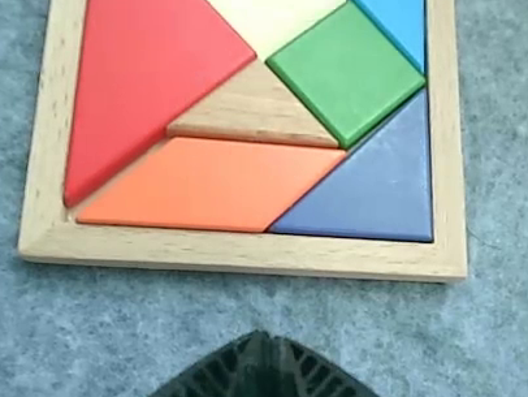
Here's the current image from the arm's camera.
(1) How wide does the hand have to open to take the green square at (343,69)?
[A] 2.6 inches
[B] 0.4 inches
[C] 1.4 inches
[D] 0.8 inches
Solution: C
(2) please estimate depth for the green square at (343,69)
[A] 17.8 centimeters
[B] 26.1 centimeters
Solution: A
